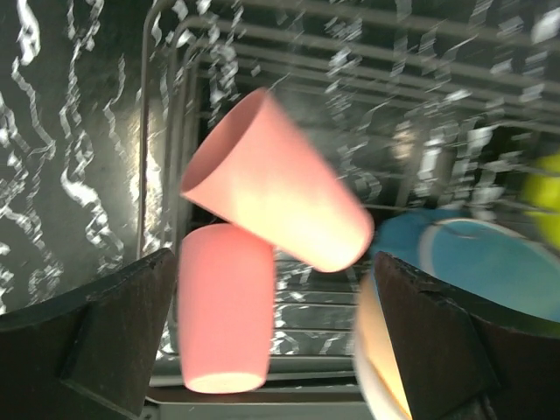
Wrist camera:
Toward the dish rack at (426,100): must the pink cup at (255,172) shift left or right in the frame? right
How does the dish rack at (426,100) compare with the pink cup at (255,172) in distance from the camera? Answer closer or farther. farther
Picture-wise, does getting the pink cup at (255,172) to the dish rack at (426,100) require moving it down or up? up
